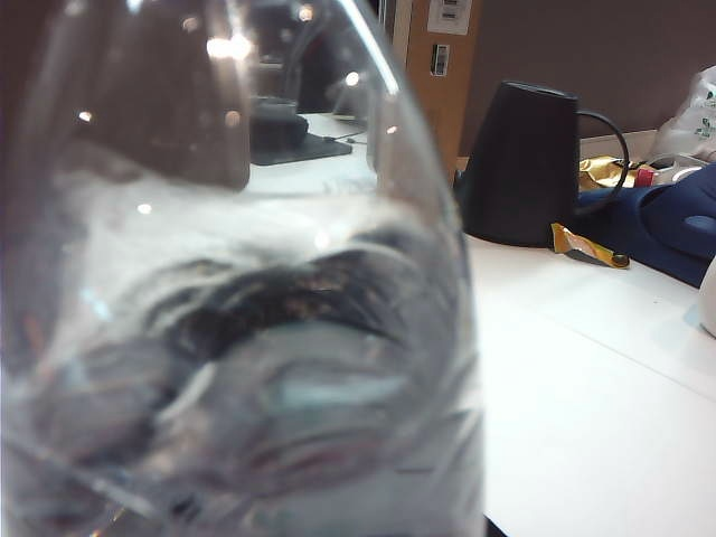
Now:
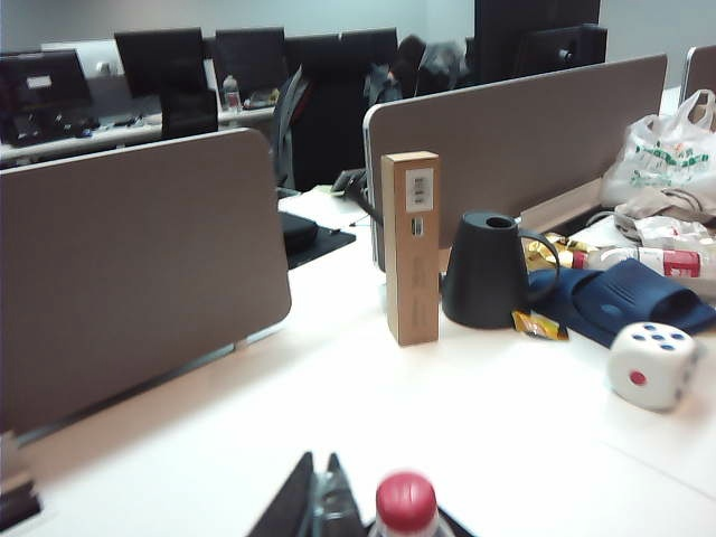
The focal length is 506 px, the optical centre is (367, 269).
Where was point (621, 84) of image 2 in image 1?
[697, 19]
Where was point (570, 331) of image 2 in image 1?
[631, 260]
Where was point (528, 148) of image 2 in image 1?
[584, 60]
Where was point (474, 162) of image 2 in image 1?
[518, 56]
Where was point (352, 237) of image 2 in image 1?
[348, 149]
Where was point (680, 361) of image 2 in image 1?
out of view
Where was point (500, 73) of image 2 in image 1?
out of view
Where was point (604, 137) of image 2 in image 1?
[669, 79]
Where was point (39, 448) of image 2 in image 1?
out of view
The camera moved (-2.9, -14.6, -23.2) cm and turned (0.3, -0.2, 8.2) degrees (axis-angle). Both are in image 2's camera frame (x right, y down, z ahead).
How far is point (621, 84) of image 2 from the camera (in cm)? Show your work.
Same point in image 1: (697, 19)
Lens distortion: small
With the camera's turn undone = (697, 19) rotated by (-0.3, 0.2, -8.2) degrees = (660, -23)
Disparity in y = -23 - 84 = -107 px
Pixels from centre = -23 - 269 = -292 px
Depth = (focal length * move down - pixels from centre * move ahead) / disparity = (506 * (-14.6) - (-292) * (-23.2)) / (-107) = (-7387.6 - 6774.4) / (-107) = -14162 / (-107) = 132.4 cm
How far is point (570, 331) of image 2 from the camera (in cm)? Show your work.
Same point in image 1: (631, 260)
Lens distortion: small
With the camera's turn undone = (631, 260) rotated by (-0.3, 0.2, -8.2) degrees = (629, 225)
Disparity in y = 225 - 331 = -106 px
Pixels from centre = 225 - 269 = -44 px
Depth = (focal length * move down - pixels from centre * move ahead) / disparity = (506 * (-14.6) - (-44) * (-23.2)) / (-106) = (-7387.6 - 1020.8) / (-106) = -8408.4 / (-106) = 79.3 cm
